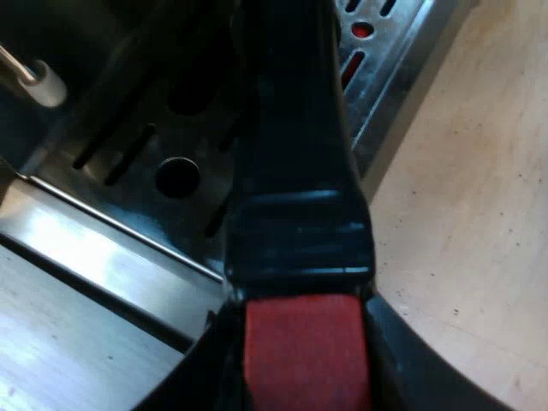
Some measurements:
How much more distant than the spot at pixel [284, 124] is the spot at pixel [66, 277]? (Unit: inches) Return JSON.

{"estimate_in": 4.3}

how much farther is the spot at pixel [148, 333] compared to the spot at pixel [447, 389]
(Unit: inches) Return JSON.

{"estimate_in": 4.8}

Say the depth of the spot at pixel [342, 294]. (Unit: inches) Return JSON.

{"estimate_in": 3.4}

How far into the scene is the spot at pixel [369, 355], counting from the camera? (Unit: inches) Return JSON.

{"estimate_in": 3.7}

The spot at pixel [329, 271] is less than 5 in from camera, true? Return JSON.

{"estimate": true}

